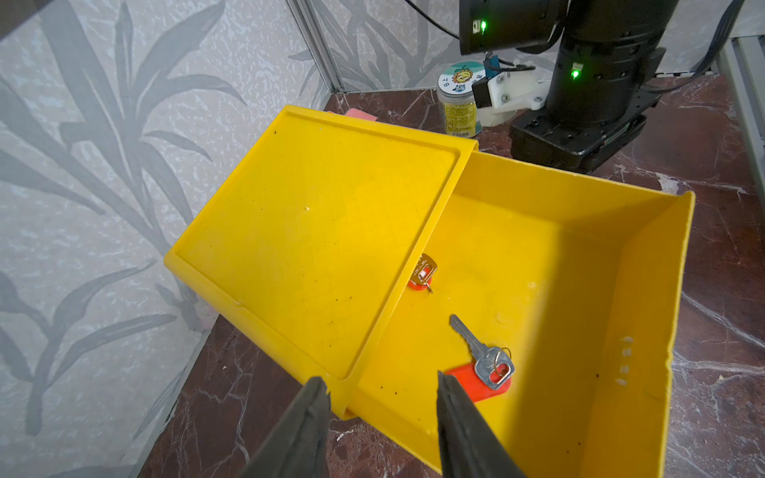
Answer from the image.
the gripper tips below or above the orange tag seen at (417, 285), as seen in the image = below
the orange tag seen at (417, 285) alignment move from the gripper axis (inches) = 1 right, then 2 down
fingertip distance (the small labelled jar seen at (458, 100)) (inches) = 17
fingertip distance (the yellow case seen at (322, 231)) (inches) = 5
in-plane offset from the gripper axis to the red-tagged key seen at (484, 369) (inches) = 3 right, then 3 down
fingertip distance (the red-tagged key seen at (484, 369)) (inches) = 5
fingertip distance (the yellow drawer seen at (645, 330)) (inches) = 6
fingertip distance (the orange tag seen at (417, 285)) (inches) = 5
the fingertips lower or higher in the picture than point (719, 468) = higher
